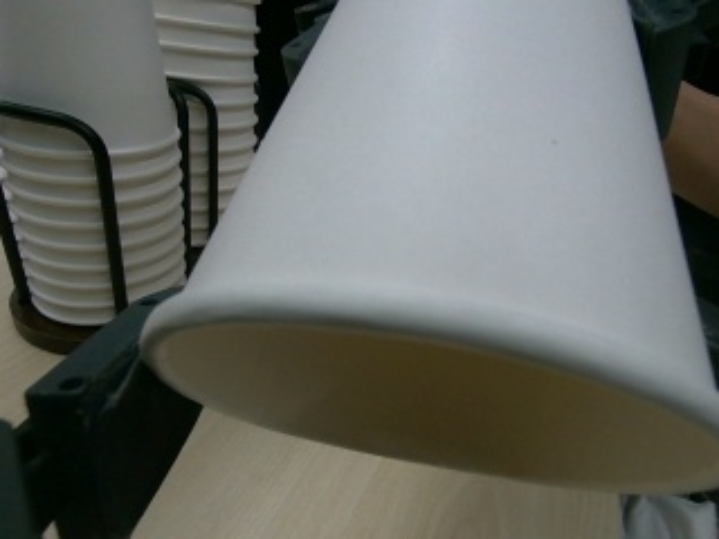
Pixel column 5, row 203 appears at a camera distance of 9.5 inches.
From the viewpoint of this photo, pixel column 702, row 281 is 13.7 inches away.
The scene depth at pixel column 362, row 21 is 2.9 inches.
The distance from the camera to pixel column 52, row 290 is 9.9 inches.
